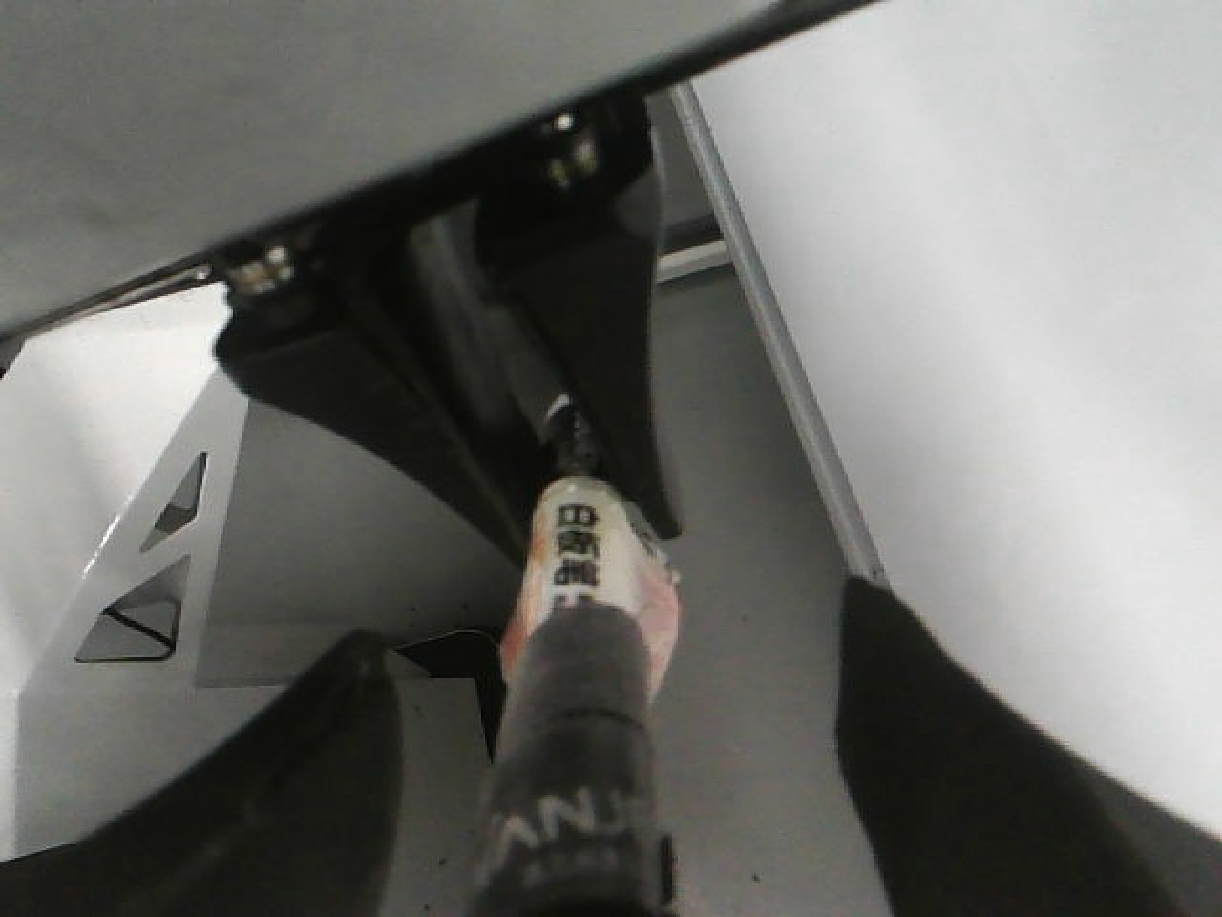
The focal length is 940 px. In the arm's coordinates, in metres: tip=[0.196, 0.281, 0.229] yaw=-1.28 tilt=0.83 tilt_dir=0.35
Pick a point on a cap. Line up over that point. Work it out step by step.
Cap: pixel (575, 767)
Where the gripper would land: (629, 694)
Gap right in the image: about -0.003 m
Gap up in the image: about -0.011 m
Image right, in the arm's axes = (cos(yaw), sin(yaw)) = (cos(-1.28), sin(-1.28)) = (0.287, -0.958)
Image up, in the arm's axes = (-sin(yaw), cos(yaw)) = (0.958, 0.287)
Move = gap right * image right + gap up * image up = -0.003 * (0.287, -0.958) + (-0.011) * (0.958, 0.287) = (-0.011, 0.000) m
Goal = tip + move = (0.196, 0.281) + (-0.011, 0.000) = (0.185, 0.281) m
Distance to move = sqrt((-0.011)^2 + 0.000^2) = 0.011 m
Already lined up (within 0.02 m)? 0.011 < 0.02, so yes
